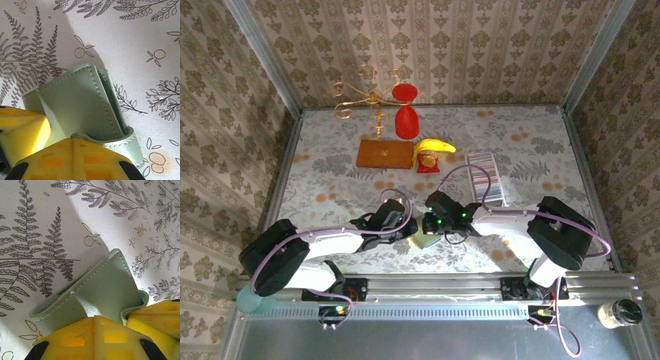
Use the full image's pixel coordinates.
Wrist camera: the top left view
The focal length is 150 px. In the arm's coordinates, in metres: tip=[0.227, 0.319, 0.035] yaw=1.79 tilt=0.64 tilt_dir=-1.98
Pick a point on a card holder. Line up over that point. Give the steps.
Card holder: pixel (74, 105)
Spot straight below the gripper: (88, 133)
Offset right in the image ≈ -0.003 m
Offset up in the image ≈ 0.025 m
Image right, in the arm's axes = (cos(yaw), sin(yaw)) = (cos(1.79), sin(1.79)) = (-0.217, 0.976)
Image up, in the arm's axes = (-sin(yaw), cos(yaw)) = (-0.976, -0.217)
Move = offset right × image right + offset up × image up = -0.003 × (-0.217, 0.976) + 0.025 × (-0.976, -0.217) = (-0.024, -0.008) m
New position = tip + move = (0.227, 0.319) + (-0.024, -0.008) = (0.203, 0.311) m
Length of the move = √((-0.024)² + (-0.008)²) = 0.025 m
Lined up before the move (within 0.02 m)? 0.025 ≥ 0.02, so no
